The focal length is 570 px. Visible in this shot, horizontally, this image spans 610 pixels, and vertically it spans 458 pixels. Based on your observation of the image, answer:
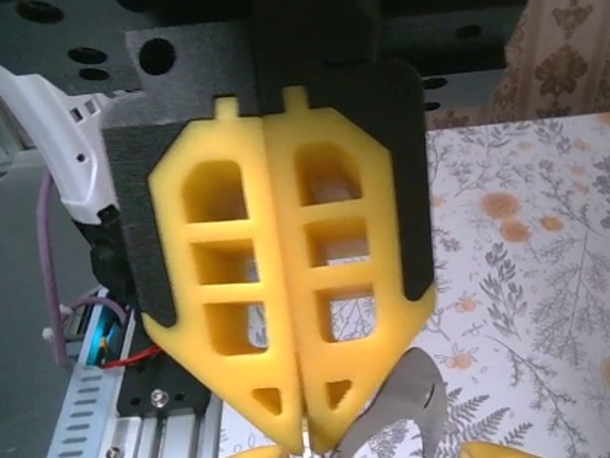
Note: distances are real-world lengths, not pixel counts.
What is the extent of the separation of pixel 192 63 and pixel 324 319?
0.048 m

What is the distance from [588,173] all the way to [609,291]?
0.167 meters

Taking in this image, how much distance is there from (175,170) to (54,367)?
0.470 meters

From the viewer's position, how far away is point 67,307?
53.9 cm

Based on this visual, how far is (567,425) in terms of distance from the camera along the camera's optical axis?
39.2 cm

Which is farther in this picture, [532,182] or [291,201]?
[532,182]

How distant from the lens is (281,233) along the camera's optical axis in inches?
3.72

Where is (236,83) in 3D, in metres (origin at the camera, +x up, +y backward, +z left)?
(0.023, -0.093, 0.011)

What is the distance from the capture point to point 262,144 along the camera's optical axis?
0.093m

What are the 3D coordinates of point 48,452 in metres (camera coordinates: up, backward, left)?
(-0.171, -0.445, 0.194)

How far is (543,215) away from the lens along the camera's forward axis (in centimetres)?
54.9

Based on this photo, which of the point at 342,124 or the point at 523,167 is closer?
the point at 342,124

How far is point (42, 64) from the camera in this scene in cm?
11.3

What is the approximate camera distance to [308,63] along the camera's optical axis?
0.295 ft

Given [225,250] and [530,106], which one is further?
[530,106]

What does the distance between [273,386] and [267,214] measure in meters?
0.030

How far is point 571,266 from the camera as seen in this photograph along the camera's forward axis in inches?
19.59
